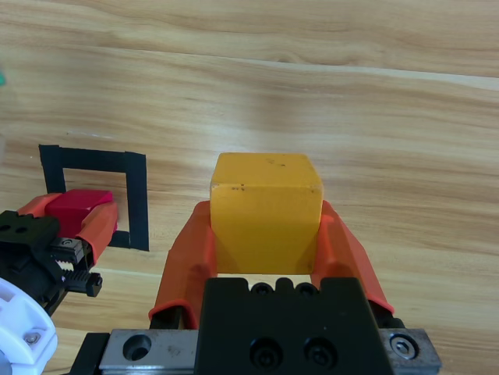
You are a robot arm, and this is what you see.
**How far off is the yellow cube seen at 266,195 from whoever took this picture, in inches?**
4in.

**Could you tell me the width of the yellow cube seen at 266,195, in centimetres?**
4cm.

